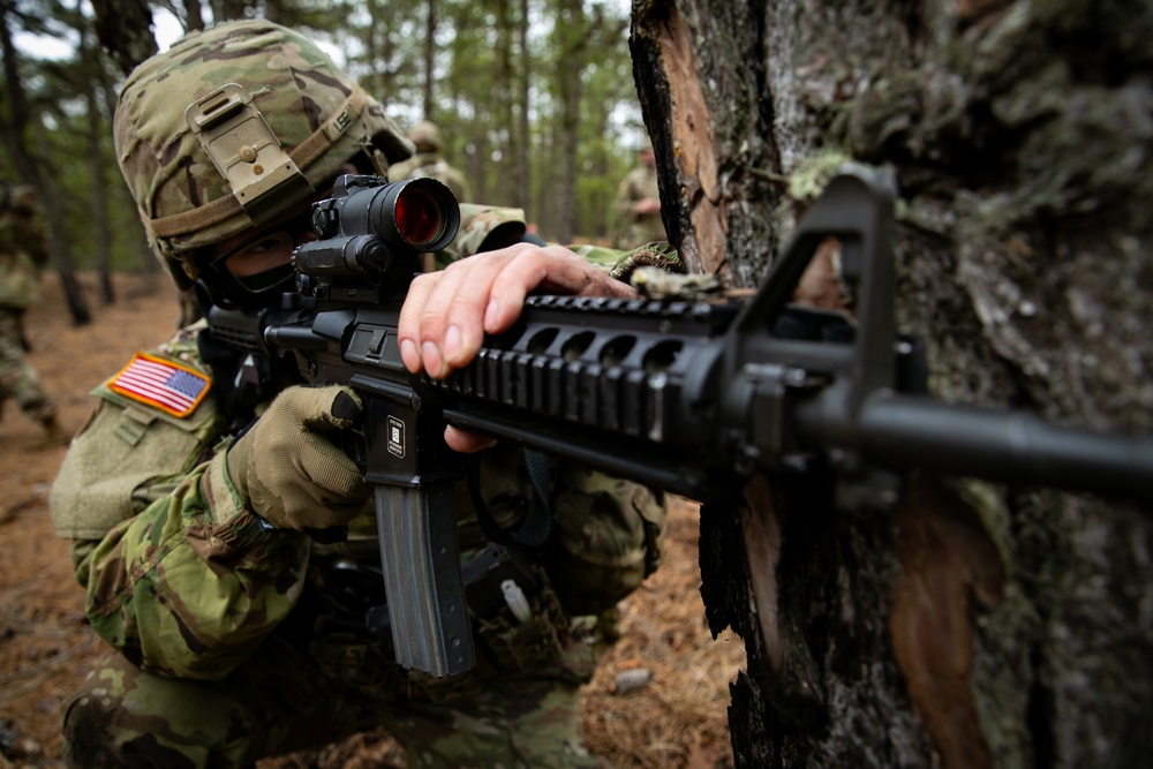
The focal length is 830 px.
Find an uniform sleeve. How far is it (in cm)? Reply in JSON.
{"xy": [190, 580], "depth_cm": 70.4}
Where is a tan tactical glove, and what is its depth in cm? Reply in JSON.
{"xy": [301, 460], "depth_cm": 62.6}
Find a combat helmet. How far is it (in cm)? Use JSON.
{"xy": [239, 135], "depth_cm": 75.4}
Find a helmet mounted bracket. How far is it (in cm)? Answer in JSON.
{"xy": [246, 152], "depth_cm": 74.8}
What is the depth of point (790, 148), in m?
0.402
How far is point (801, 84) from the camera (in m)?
0.391
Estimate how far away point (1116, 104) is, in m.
0.310
